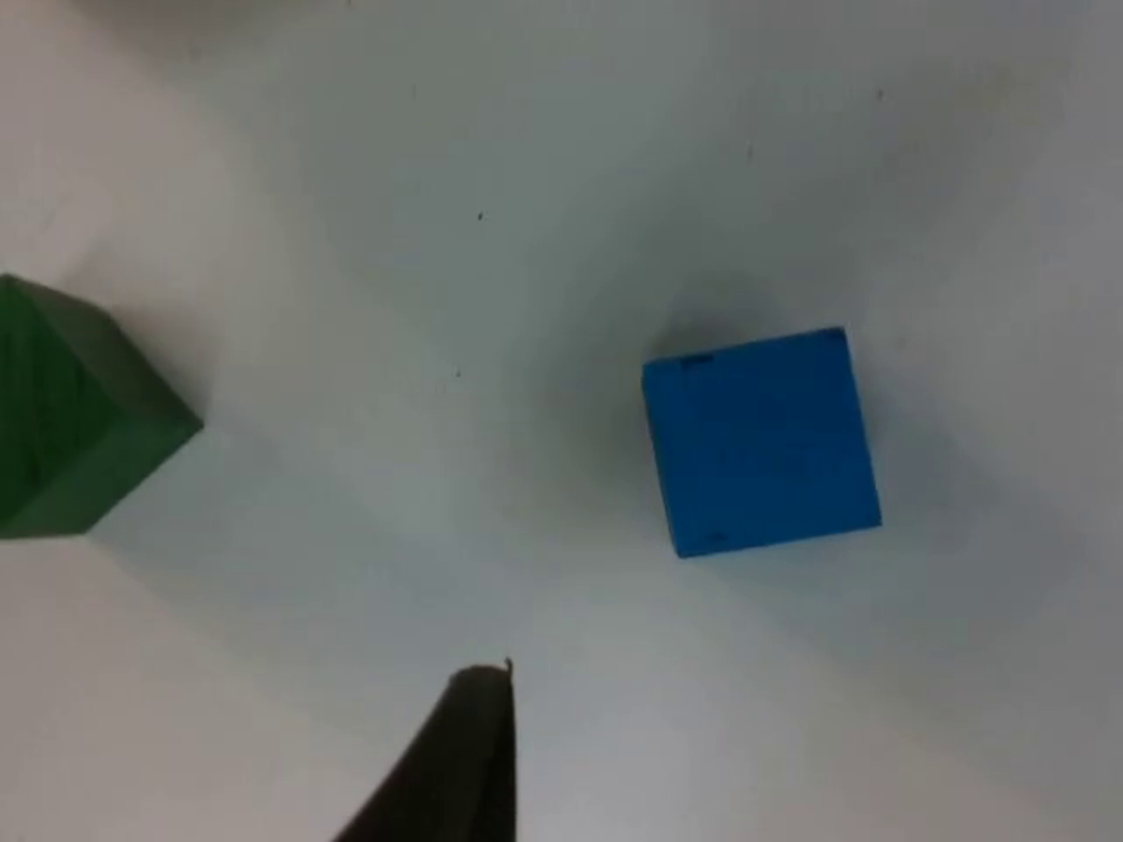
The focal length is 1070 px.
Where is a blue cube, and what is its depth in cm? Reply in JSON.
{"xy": [758, 434], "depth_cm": 25.9}
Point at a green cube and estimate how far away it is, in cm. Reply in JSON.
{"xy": [92, 420], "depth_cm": 27.0}
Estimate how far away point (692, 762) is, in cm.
30.6
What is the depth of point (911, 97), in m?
0.310
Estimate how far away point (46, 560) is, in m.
0.320
